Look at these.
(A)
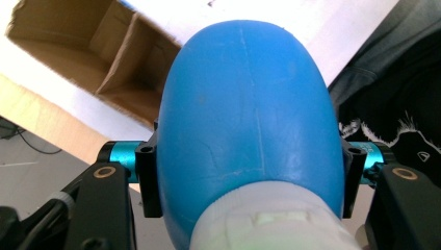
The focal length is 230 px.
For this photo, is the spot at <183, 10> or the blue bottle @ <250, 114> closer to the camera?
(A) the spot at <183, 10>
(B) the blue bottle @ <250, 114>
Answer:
(B)
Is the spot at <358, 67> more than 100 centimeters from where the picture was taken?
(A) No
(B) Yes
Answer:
(A)
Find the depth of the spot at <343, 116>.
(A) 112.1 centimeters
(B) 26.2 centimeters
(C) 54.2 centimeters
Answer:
(C)
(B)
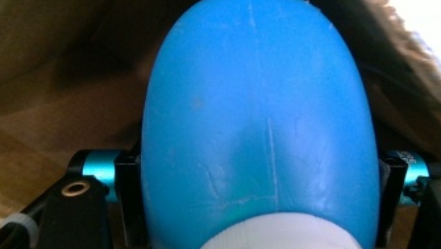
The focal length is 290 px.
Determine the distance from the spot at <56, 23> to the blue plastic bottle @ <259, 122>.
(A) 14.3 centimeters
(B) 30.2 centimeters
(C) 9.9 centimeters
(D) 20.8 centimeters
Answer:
(C)
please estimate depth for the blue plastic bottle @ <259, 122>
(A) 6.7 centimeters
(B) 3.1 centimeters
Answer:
(A)
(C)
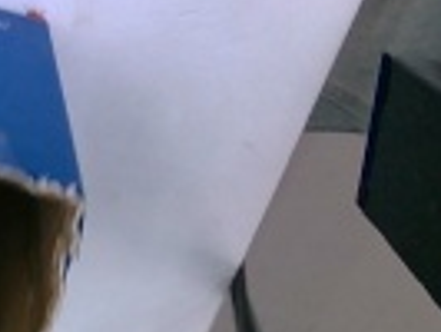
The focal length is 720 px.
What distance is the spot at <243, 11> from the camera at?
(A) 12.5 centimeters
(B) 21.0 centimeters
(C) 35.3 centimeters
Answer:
(C)
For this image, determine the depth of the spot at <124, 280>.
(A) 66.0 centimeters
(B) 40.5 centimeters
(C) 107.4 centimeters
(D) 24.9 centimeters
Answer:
(B)
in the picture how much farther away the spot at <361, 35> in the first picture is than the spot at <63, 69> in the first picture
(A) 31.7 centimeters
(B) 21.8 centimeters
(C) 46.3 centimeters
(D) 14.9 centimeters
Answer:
(D)
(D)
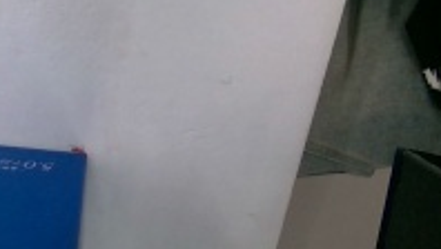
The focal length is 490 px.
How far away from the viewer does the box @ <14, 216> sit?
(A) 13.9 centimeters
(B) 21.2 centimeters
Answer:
(B)
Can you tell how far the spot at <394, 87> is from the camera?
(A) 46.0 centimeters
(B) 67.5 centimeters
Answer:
(A)
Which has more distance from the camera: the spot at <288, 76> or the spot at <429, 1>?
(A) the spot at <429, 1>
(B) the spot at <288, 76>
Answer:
(A)
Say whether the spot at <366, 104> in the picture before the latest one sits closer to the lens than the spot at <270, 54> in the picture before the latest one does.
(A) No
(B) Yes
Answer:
(A)
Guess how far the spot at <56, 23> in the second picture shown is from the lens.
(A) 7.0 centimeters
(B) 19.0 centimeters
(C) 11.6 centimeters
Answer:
(C)
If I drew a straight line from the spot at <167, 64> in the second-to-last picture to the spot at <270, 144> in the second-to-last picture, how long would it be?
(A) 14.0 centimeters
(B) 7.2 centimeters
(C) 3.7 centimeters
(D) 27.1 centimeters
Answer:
(B)
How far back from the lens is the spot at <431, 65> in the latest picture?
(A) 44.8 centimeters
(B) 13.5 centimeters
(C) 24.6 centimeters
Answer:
(A)
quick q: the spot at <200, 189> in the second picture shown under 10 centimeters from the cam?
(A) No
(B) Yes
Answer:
(B)
